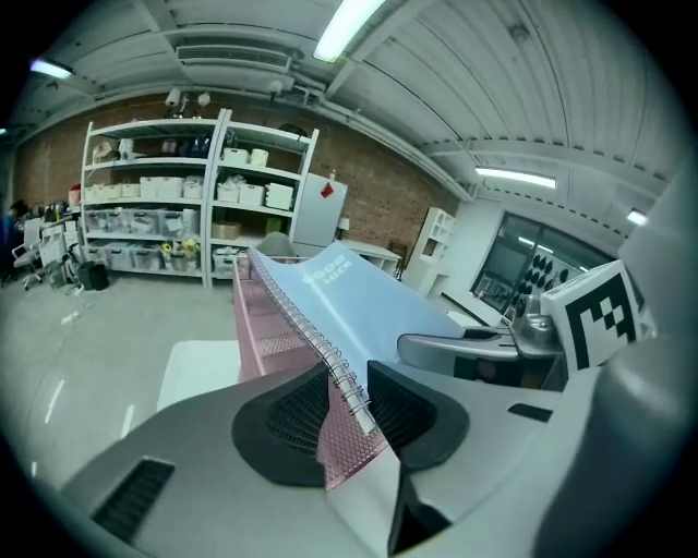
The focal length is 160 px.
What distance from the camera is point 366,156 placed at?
2.322m

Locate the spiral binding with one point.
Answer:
(347, 381)

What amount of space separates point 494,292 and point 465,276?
789 mm

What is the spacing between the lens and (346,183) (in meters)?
2.434

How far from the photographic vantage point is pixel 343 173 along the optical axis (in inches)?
92.02

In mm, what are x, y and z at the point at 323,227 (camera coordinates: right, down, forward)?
(-286, -688, 2026)

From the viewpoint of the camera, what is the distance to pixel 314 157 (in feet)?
6.782

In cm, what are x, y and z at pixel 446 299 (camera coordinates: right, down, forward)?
(257.9, 46.2, 383.1)

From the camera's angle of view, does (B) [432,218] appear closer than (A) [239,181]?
No

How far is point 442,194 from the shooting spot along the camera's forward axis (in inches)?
126.27

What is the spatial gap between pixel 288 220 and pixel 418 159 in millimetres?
2413

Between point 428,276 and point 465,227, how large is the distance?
1706 millimetres

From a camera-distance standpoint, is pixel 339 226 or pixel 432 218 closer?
pixel 339 226

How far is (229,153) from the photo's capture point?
1232mm

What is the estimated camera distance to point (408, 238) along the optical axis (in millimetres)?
3413

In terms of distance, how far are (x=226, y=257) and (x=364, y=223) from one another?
2.263m

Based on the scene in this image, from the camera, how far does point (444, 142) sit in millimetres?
2019

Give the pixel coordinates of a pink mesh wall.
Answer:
[268, 317]

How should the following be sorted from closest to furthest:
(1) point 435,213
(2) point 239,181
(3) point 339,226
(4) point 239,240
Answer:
(2) point 239,181
(4) point 239,240
(3) point 339,226
(1) point 435,213
